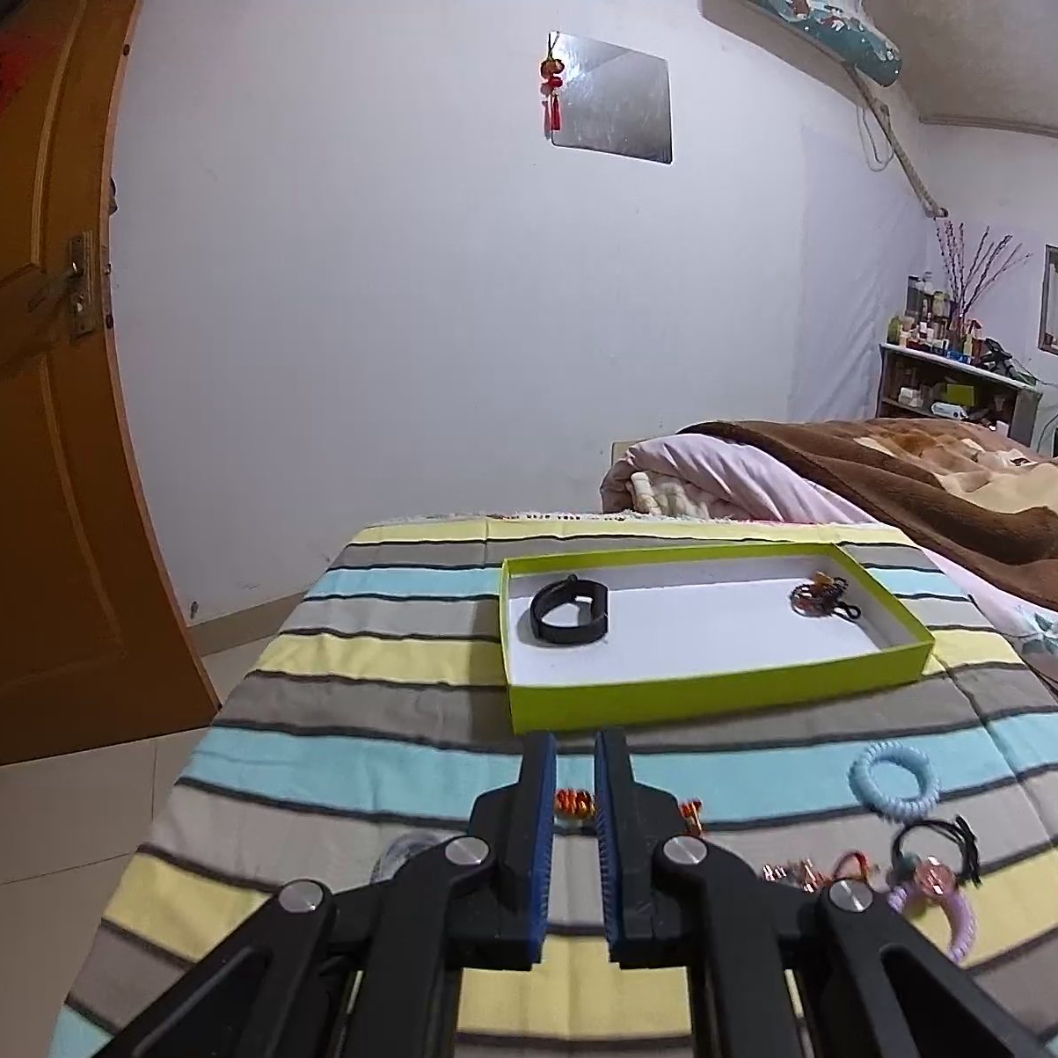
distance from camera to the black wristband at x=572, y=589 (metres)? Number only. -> 0.394
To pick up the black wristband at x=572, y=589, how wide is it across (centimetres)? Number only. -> 5.3
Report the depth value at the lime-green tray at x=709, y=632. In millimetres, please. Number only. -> 367
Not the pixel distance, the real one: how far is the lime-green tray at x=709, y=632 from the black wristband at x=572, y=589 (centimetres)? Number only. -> 10.3
